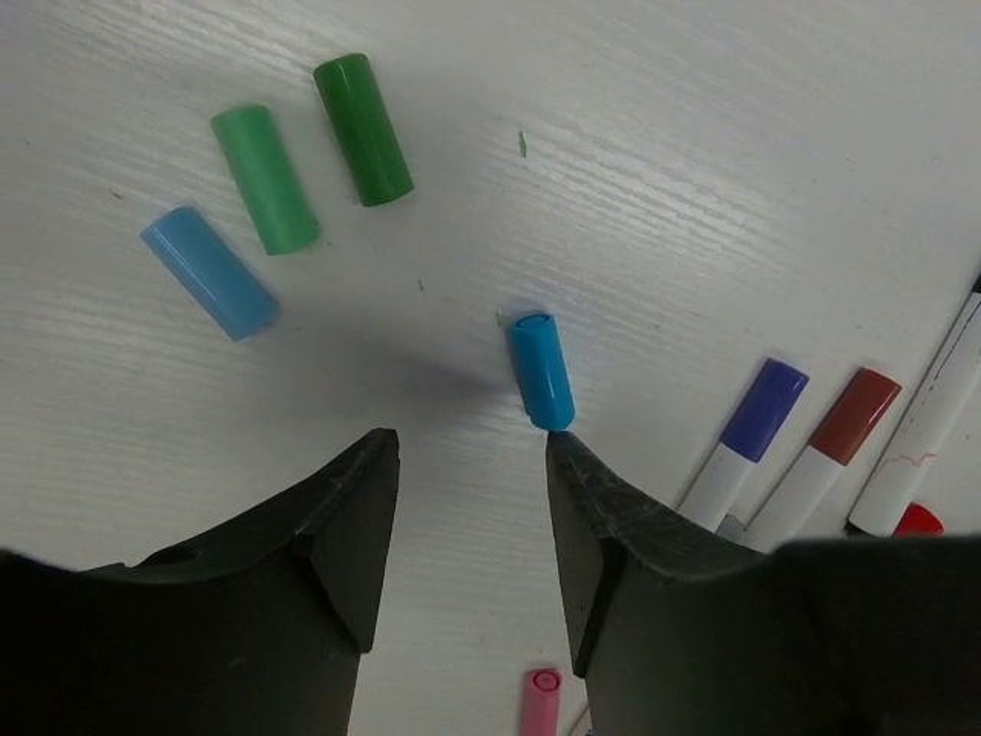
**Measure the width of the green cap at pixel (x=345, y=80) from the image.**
1.2 centimeters

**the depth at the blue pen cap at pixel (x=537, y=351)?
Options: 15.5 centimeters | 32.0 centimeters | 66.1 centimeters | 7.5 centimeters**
15.5 centimeters

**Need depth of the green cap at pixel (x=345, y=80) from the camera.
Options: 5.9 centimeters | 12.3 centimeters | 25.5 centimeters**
12.3 centimeters

